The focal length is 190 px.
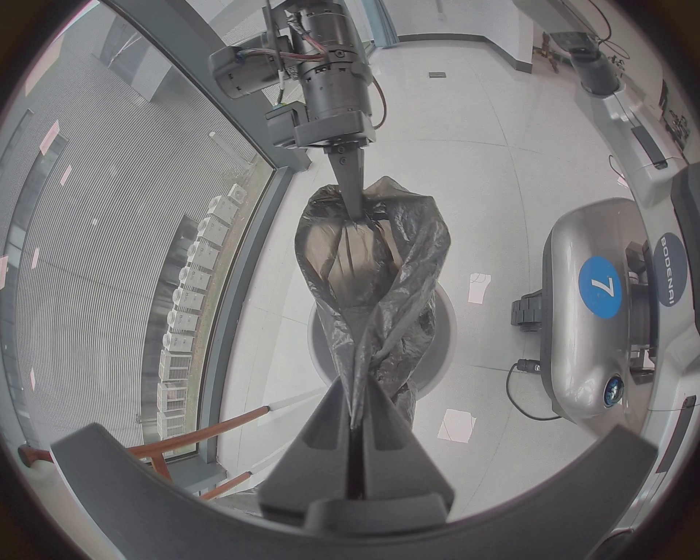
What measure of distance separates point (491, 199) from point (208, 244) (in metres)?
0.97

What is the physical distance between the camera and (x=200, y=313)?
591mm

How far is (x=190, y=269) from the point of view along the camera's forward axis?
540 millimetres

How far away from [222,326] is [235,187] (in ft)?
1.79

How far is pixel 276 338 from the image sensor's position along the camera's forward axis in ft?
1.93

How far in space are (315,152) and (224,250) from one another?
0.62 metres

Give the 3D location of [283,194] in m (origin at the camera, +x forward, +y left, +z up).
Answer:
(0.773, 0.296, 0.381)

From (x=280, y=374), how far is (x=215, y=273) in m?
0.45

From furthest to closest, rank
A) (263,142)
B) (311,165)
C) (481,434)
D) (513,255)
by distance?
(311,165) > (263,142) > (513,255) > (481,434)

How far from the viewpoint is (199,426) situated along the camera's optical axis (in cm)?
54.6

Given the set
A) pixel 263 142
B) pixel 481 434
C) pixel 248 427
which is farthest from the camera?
pixel 263 142

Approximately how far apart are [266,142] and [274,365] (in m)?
0.87

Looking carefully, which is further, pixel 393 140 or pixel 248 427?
pixel 393 140

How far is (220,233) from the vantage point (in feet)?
2.05

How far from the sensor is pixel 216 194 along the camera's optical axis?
0.57m

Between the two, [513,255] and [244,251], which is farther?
[244,251]

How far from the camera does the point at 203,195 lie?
0.53 meters

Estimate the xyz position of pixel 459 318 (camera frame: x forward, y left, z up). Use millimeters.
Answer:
(428, -274, -96)

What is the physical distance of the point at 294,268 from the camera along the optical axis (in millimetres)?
643

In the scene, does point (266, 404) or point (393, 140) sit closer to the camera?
point (266, 404)

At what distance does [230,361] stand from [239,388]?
0.11 metres

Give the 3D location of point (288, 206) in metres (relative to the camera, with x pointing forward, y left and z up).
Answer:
(0.745, 0.258, 0.310)

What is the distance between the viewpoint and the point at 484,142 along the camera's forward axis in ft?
1.73
